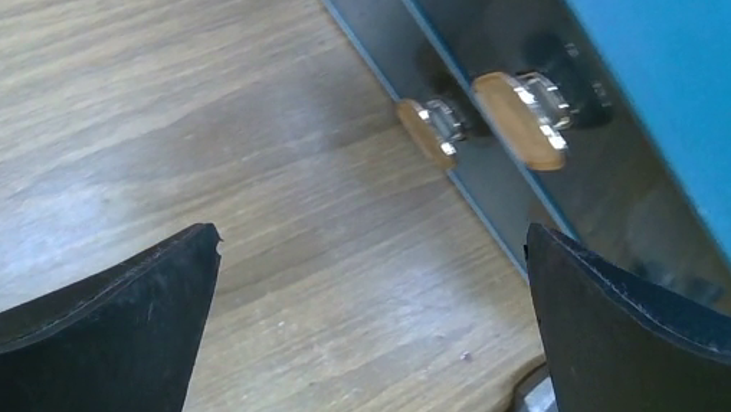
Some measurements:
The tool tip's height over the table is 14.3 cm.
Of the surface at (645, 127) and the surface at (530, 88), the surface at (530, 88) is lower.
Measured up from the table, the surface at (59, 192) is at 0.0 cm.
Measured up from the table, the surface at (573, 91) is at 13.9 cm.
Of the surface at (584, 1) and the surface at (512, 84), the surface at (584, 1) is higher.
